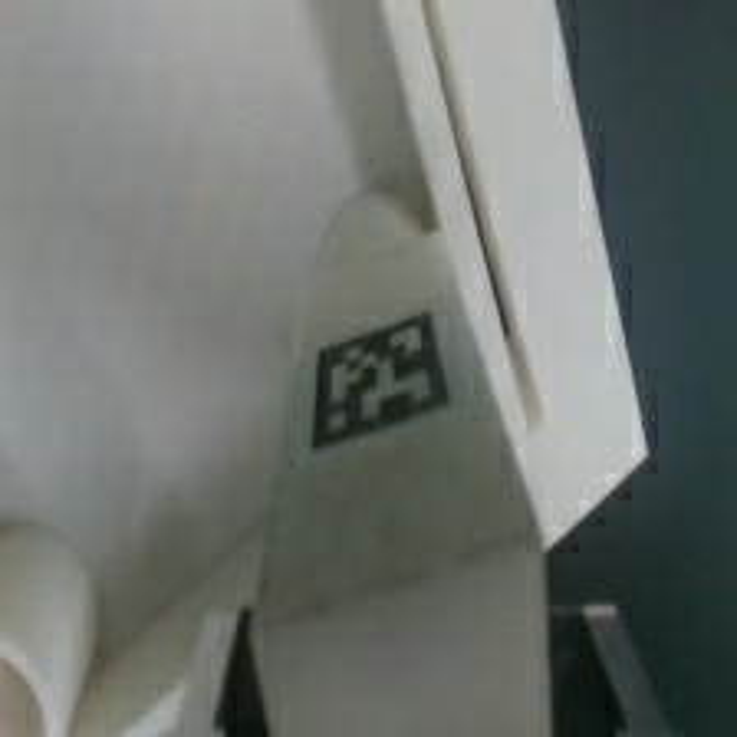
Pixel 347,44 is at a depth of 12 centimetres.
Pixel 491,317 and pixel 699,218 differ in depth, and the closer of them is pixel 491,317.
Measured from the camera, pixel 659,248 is 14 centimetres away.
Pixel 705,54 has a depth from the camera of 13 centimetres.
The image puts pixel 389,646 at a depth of 6 centimetres.
